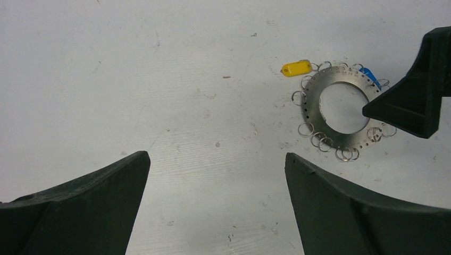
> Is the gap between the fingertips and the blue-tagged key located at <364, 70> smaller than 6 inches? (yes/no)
no
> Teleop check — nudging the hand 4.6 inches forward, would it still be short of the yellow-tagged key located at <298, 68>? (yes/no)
yes
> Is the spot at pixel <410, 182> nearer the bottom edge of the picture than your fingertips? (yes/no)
yes
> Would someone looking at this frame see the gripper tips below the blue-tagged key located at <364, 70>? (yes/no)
yes
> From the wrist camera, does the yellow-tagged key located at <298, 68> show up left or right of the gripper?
right
